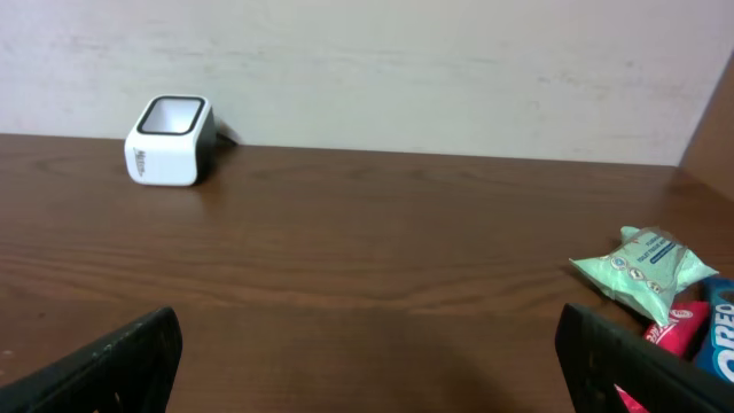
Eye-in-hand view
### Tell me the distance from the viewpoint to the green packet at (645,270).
about 33.2 cm

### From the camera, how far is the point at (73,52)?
about 53.0 cm

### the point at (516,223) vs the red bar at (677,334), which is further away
the point at (516,223)

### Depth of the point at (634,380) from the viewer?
about 7.2 cm

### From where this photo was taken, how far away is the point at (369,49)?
about 52.7 cm

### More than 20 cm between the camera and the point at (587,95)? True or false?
true

